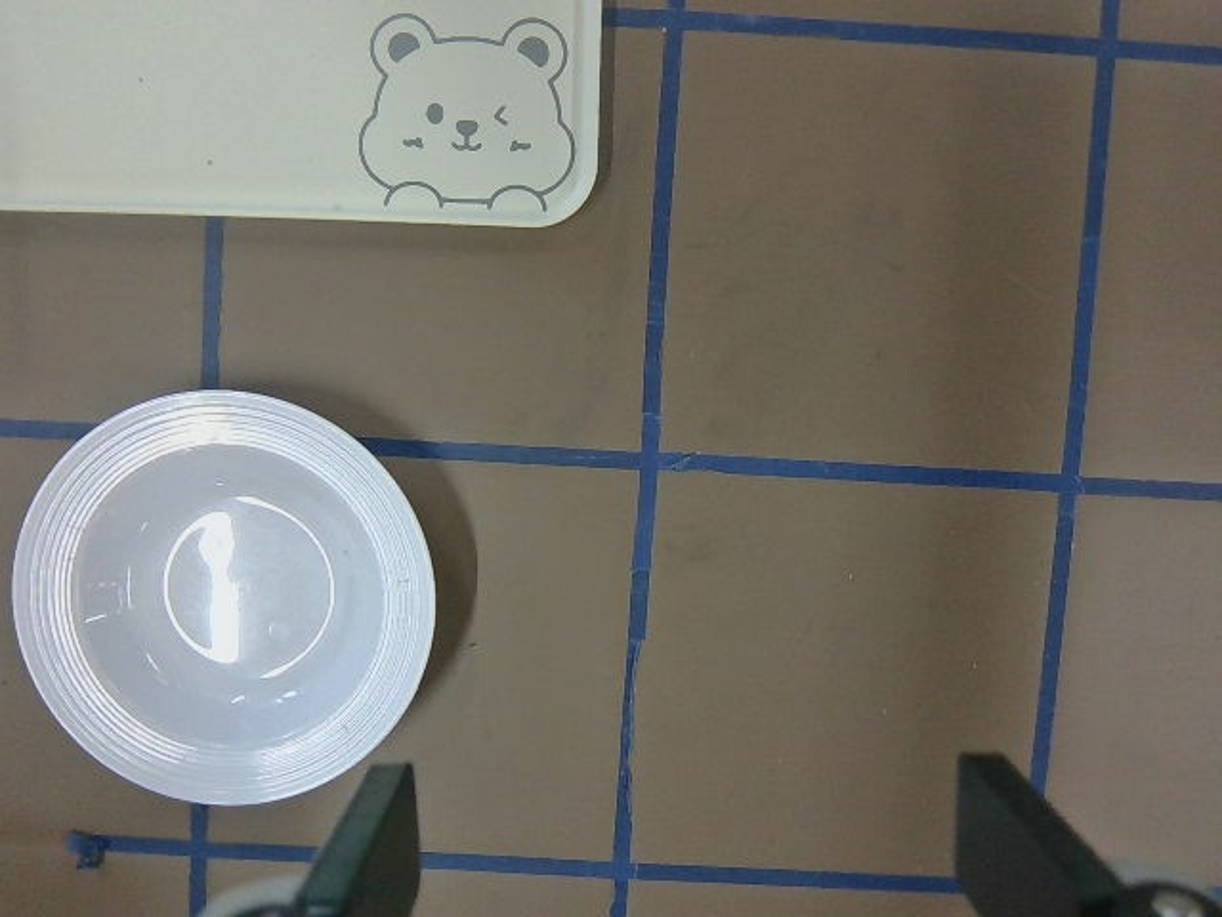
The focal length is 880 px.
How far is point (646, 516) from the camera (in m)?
0.50
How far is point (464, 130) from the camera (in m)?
0.48
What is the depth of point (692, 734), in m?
0.51
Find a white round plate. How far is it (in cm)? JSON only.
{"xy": [222, 572], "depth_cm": 49.3}
